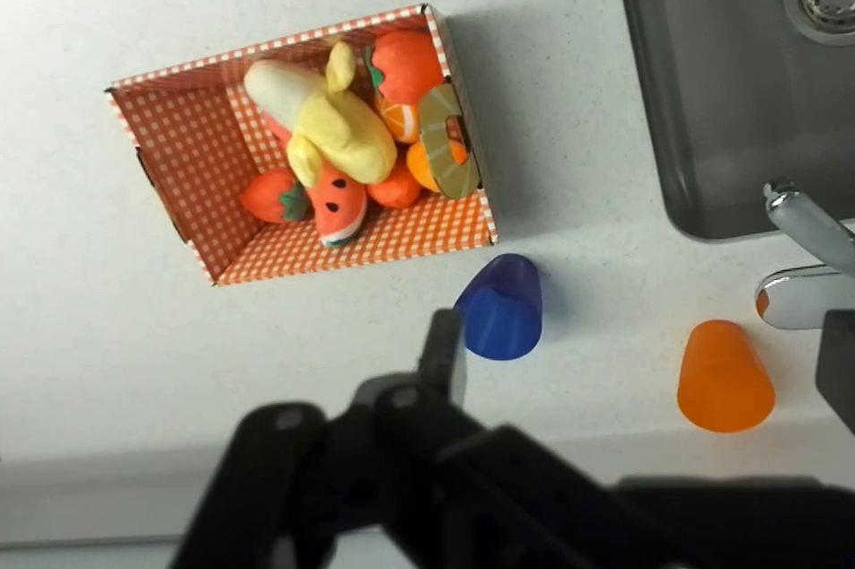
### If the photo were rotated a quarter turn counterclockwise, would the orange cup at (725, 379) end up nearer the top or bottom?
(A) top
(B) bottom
A

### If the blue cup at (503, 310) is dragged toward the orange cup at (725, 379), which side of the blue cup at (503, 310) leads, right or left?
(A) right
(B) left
A

